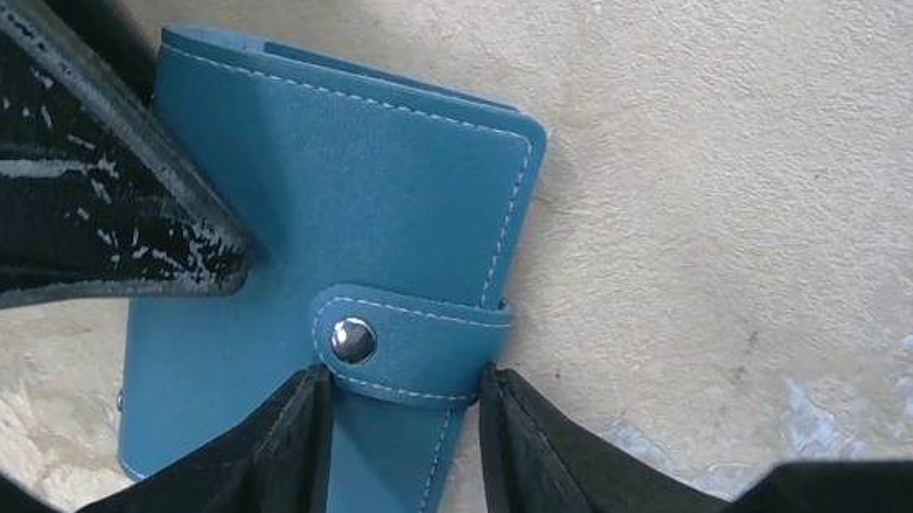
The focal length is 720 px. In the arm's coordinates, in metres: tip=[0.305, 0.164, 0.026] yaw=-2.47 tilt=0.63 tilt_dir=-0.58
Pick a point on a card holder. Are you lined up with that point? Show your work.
Card holder: at (371, 167)
Spot straight below the gripper: (404, 400)
Offset right in the image ≈ -0.005 m
Offset up in the image ≈ 0.047 m
Image right, in the arm's axes = (cos(yaw), sin(yaw)) = (cos(-2.47), sin(-2.47)) = (-0.783, -0.622)
Image up, in the arm's axes = (-sin(yaw), cos(yaw)) = (0.622, -0.783)
Move = offset right × image right + offset up × image up = -0.005 × (-0.783, -0.622) + 0.047 × (0.622, -0.783) = (0.033, -0.034) m
Target = tip + move = (0.305, 0.164) + (0.033, -0.034) = (0.338, 0.130) m
Distance to move = √(0.033² + (-0.034)²) = 0.047 m
Lined up (within 0.02 m)? 0.047 ≥ 0.02, so no
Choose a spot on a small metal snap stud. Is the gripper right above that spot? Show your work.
Small metal snap stud: at (353, 335)
Spot straight below the gripper: (404, 400)
Offset right in the image ≈ -0.009 m
Offset up in the image ≈ 0.014 m
Image right, in the arm's axes = (cos(yaw), sin(yaw)) = (cos(-2.47), sin(-2.47)) = (-0.783, -0.622)
Image up, in the arm's axes = (-sin(yaw), cos(yaw)) = (0.622, -0.783)
Move = offset right × image right + offset up × image up = -0.009 × (-0.783, -0.622) + 0.014 × (0.622, -0.783) = (0.016, -0.005) m
Target = tip + move = (0.305, 0.164) + (0.016, -0.005) = (0.321, 0.159) m
Distance to move = √(0.016² + (-0.005)²) = 0.017 m
Lined up (within 0.02 m)? 0.017 < 0.02, so yes
